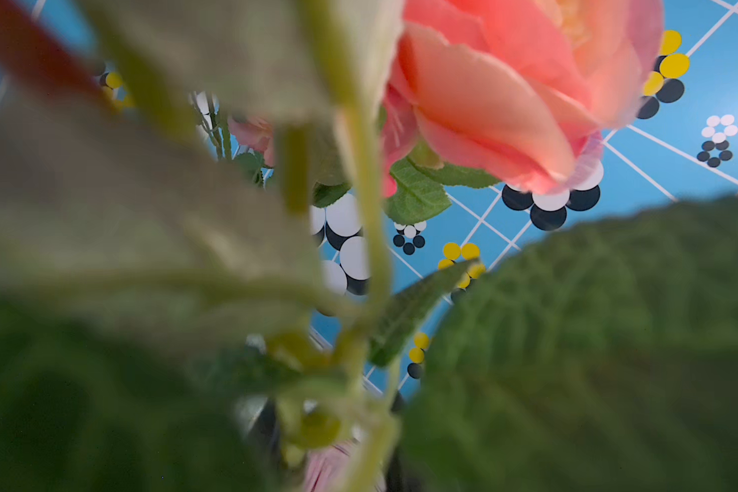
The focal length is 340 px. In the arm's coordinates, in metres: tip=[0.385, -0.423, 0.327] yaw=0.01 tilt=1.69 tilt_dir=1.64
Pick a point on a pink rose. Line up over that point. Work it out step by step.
Pink rose: pixel (524, 62)
Spot straight below the gripper: (328, 404)
Gap right in the image ≈ -0.007 m, after correcting for the viewing angle (in raw pixels, the point is right of the landing spot)
Gap up in the image ≈ -0.001 m
Image right, in the arm's axes = (cos(yaw), sin(yaw)) = (cos(0.01), sin(0.01)) = (1.000, 0.010)
Image up, in the arm's axes = (-sin(yaw), cos(yaw)) = (-0.010, 1.000)
Move = gap right · image right + gap up · image up = -0.007 · (1.000, 0.010) + (-0.001) · (-0.010, 1.000) = (-0.007, -0.001) m
Goal = tip + move = (0.385, -0.423) + (-0.007, -0.001) = (0.378, -0.424) m
Distance to move = √((-0.007)² + (-0.001)²) = 0.007 m
Lined up before moving (within 0.02 m)? 0.007 < 0.02, so yes
